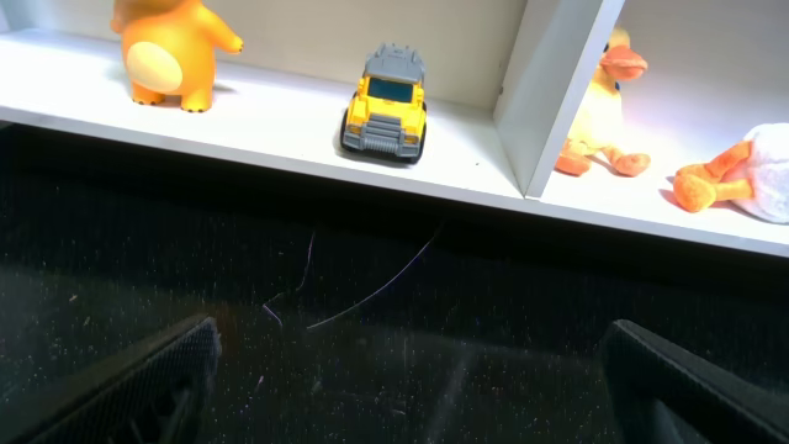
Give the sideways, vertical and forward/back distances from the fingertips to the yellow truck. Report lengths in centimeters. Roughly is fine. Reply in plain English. 1 cm left, 1 cm up and 21 cm forward, gripper frame.
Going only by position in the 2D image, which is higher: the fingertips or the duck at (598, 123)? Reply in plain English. The duck at (598, 123) is higher in the 2D image.
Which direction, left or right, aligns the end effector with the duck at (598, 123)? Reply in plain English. Easy: right.
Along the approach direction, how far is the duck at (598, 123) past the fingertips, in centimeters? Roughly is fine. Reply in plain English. 28 cm or so.
